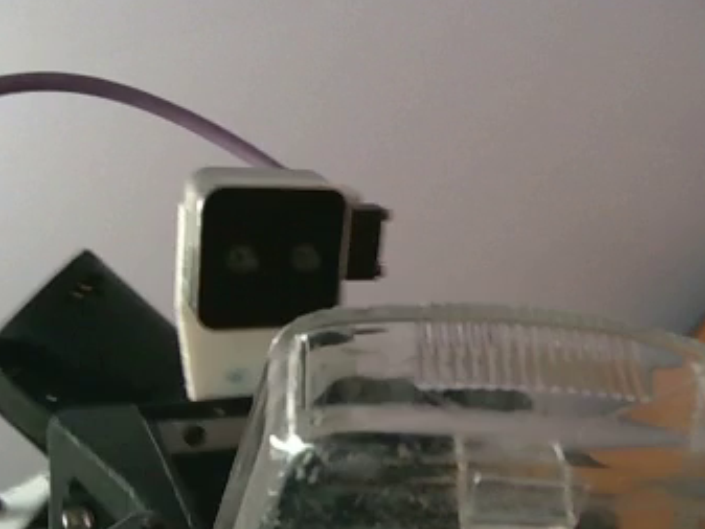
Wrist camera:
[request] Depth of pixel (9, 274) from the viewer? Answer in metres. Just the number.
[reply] 0.723
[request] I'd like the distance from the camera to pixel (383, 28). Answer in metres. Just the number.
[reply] 0.762
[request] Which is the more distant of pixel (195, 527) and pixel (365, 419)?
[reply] pixel (195, 527)
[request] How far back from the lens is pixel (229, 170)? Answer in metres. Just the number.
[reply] 0.226
